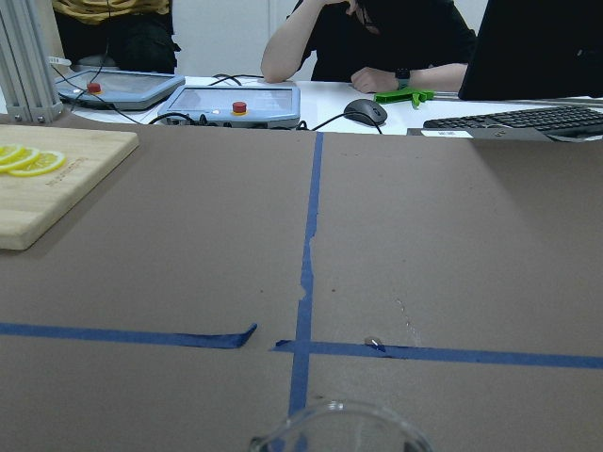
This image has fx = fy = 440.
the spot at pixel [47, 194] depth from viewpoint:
41.2 centimeters.
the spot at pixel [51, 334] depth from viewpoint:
28.8 centimeters.
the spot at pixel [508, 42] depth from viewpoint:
61.3 centimeters.
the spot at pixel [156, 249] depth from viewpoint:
37.3 centimeters.
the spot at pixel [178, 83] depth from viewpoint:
110.6 centimeters.
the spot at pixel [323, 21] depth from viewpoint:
120.6 centimeters.
